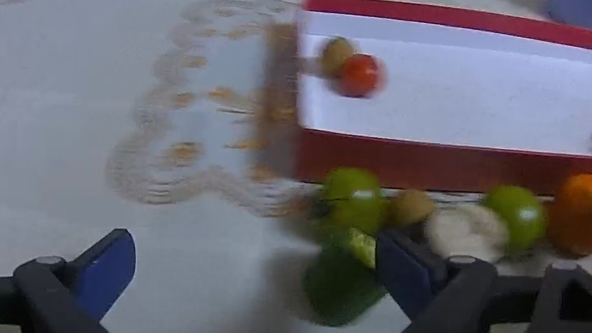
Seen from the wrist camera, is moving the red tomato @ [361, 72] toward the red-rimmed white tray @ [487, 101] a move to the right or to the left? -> right
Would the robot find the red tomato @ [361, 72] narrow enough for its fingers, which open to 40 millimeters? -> yes
